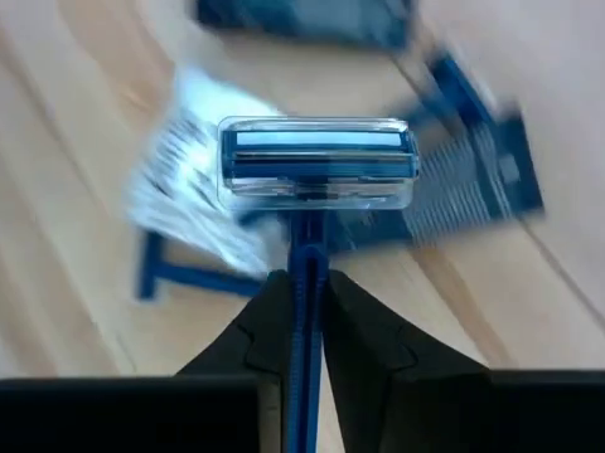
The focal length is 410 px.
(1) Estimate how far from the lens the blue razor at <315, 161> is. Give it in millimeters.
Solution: 83 millimetres
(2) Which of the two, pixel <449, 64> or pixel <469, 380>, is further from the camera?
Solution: pixel <449, 64>
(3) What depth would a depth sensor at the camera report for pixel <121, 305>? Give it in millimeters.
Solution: 235 millimetres
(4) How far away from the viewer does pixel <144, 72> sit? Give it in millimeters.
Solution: 228 millimetres
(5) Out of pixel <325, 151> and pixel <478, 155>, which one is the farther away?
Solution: pixel <478, 155>
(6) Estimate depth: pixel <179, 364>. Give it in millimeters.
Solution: 225 millimetres
